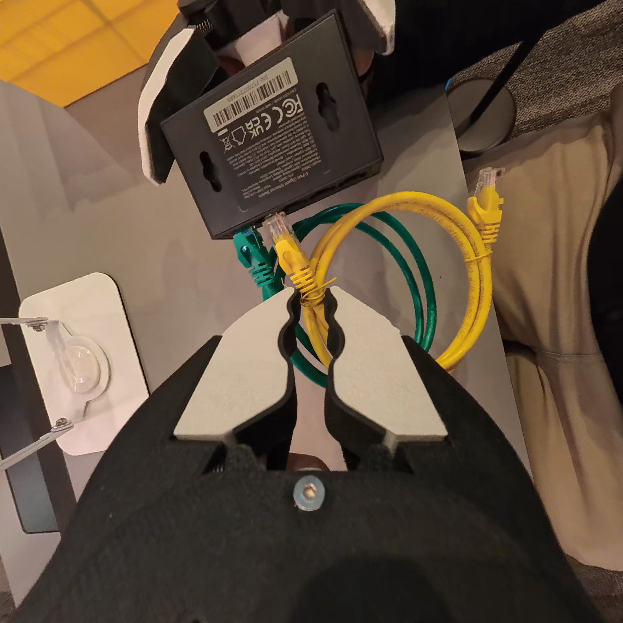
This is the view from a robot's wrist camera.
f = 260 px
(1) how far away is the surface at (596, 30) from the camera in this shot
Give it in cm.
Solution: 78.6cm
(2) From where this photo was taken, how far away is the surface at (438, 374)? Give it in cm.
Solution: 7.8cm
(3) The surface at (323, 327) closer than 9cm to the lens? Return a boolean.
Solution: false
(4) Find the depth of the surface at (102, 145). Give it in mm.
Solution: 319mm
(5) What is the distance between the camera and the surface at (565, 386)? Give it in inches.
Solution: 10.1in
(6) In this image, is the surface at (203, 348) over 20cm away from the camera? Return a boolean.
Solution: false
